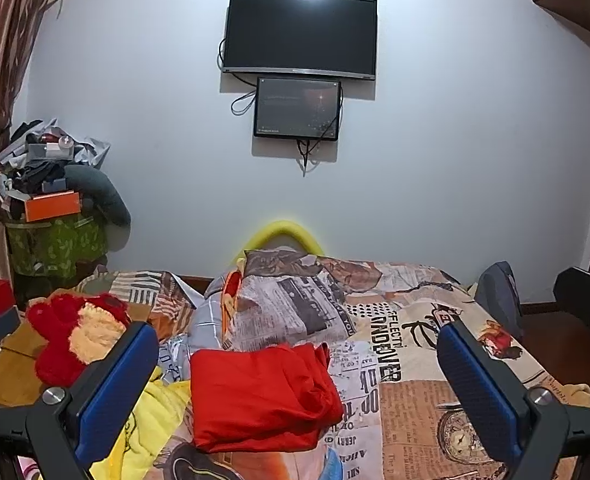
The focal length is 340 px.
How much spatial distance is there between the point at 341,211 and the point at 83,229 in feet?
4.332

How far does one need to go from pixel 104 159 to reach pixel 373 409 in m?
1.793

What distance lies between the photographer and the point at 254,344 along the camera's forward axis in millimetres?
717

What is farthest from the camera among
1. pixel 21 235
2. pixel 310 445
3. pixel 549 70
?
pixel 549 70

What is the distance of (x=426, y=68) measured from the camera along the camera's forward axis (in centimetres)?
145.7

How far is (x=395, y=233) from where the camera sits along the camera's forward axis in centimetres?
169.6

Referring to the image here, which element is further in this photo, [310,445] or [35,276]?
[35,276]

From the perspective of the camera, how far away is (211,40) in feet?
4.743

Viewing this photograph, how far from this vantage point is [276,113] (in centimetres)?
148.1

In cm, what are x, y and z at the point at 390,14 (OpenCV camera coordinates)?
(48.8, -115.0, 138.4)

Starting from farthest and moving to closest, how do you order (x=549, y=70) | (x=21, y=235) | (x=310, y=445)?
(x=549, y=70)
(x=21, y=235)
(x=310, y=445)

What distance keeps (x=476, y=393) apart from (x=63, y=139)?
185.2cm

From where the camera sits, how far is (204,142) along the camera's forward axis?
1.594 meters

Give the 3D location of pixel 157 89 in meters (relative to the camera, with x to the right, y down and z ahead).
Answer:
(-0.723, -0.780, 1.518)

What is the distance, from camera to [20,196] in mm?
1178

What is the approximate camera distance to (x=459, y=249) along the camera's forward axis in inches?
67.22

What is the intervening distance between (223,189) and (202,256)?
38.1cm

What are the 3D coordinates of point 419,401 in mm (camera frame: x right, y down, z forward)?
(208, 273, 492)

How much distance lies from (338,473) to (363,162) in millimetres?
1438

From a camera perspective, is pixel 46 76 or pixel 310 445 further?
pixel 46 76

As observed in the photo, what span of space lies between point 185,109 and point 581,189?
97.35 inches

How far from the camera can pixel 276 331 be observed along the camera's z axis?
730 mm

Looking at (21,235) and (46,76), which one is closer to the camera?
(21,235)
